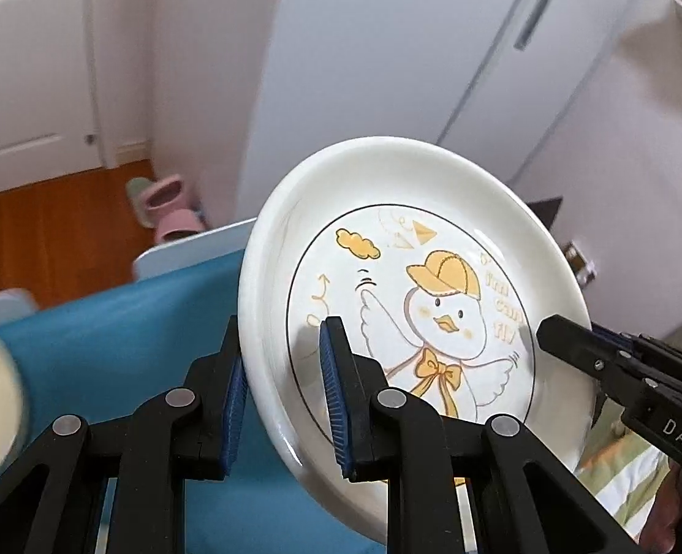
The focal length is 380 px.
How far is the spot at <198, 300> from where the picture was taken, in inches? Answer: 13.1 inches
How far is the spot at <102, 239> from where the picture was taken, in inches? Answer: 44.7 inches
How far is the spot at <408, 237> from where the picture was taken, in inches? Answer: 6.7 inches
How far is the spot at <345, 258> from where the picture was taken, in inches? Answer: 6.1 inches
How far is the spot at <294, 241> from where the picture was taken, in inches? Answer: 5.6 inches
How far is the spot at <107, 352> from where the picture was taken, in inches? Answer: 10.9 inches
